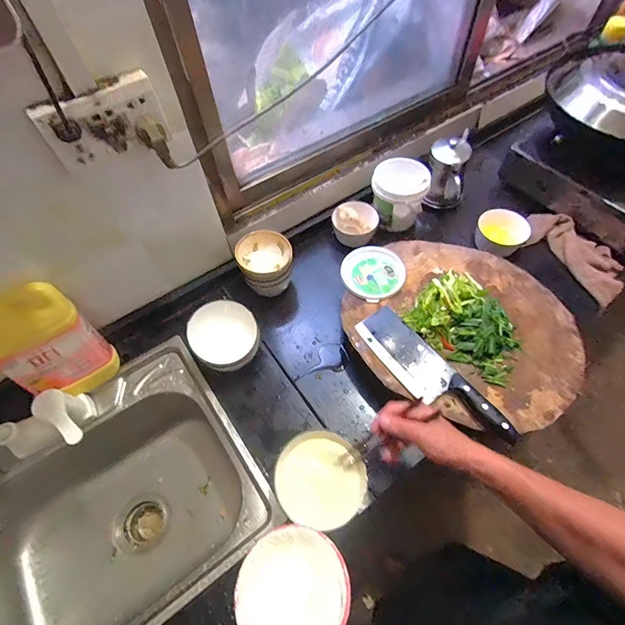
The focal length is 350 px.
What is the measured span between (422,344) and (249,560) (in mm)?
410

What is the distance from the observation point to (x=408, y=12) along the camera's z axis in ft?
3.128

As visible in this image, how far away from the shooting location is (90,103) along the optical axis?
1.382 feet

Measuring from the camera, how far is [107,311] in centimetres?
66.2

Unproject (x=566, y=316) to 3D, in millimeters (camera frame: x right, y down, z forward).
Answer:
(463, 7, 638)

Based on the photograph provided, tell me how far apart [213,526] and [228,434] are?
23.6 centimetres

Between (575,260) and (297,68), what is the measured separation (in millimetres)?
921

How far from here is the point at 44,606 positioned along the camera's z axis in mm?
624

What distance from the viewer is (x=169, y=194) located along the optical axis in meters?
0.620

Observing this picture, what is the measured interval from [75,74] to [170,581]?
2.689 ft

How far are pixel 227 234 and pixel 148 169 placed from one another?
18.7 centimetres

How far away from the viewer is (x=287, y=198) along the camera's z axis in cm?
78.2

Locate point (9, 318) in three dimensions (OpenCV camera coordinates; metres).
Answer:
(-0.475, 0.010, 0.554)

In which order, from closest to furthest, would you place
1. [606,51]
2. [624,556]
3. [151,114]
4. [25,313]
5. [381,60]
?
[624,556], [151,114], [25,313], [606,51], [381,60]

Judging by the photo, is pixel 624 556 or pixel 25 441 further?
pixel 25 441

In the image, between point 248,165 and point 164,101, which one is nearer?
point 164,101

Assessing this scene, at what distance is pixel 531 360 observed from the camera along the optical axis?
0.597m

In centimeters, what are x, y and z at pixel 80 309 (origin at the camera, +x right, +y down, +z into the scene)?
(-41.1, -0.5, 62.7)

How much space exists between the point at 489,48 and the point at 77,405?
136.9cm

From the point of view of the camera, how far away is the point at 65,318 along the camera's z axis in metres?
0.572

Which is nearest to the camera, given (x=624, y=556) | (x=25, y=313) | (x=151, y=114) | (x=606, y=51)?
(x=624, y=556)

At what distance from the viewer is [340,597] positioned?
1.159 feet

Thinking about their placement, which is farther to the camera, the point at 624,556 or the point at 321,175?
the point at 321,175
